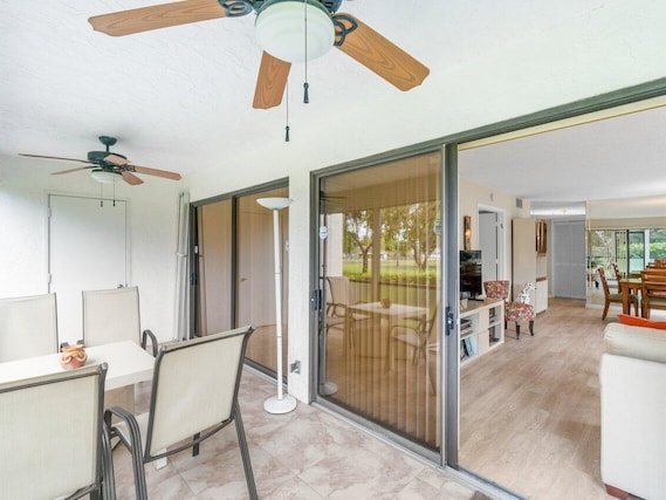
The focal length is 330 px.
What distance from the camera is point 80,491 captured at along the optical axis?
1338 mm

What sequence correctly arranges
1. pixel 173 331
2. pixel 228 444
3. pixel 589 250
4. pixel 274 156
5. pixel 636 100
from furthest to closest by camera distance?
pixel 589 250 > pixel 173 331 > pixel 274 156 > pixel 228 444 > pixel 636 100

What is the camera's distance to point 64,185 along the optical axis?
13.6ft

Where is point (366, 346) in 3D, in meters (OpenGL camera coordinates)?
(0.26, -0.75, -2.63)

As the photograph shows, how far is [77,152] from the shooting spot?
3.75 metres

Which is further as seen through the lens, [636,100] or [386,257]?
[386,257]

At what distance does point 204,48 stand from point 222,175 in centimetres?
247

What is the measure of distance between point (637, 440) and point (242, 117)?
3341 millimetres

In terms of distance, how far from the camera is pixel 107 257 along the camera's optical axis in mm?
4445

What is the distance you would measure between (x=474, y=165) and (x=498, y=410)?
2859 millimetres

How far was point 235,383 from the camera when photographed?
1.88 m

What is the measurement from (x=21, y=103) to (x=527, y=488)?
428 centimetres

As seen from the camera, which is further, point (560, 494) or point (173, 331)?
point (173, 331)

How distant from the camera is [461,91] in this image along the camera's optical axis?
2.00 metres

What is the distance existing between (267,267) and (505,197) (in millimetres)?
4748

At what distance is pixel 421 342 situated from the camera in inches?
89.2

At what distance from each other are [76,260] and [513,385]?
5313 mm

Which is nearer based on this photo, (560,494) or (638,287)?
(560,494)

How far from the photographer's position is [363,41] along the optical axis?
3.92 ft

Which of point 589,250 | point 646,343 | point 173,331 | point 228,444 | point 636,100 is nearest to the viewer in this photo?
point 636,100

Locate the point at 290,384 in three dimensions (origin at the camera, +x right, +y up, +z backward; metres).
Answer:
(-0.40, -1.28, -3.19)

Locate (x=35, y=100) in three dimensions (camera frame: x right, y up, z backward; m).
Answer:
(-2.16, 1.09, -2.40)

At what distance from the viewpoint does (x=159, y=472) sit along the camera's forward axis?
211cm
